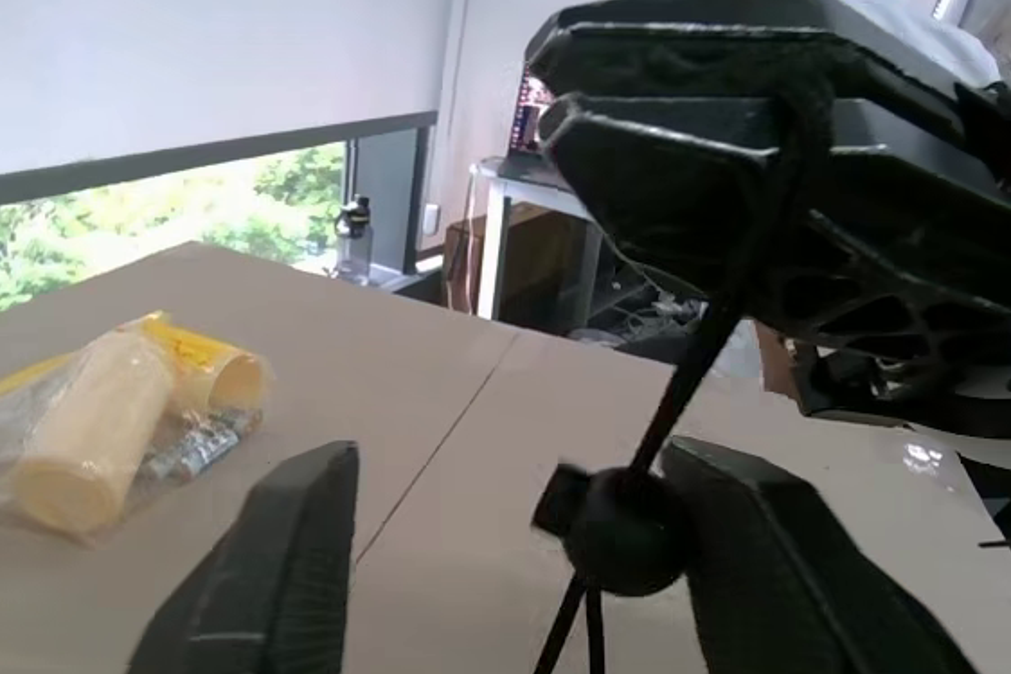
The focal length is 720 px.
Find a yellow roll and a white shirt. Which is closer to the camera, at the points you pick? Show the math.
Yellow roll: pixel (85, 450), depth ≈ 35.4 cm
White shirt: pixel (900, 20), depth ≈ 7.9 cm
Comparison: 7.9 < 35.4
Closer to the camera: white shirt
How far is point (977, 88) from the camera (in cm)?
8.2
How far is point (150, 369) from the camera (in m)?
0.42
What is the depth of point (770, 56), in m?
0.07
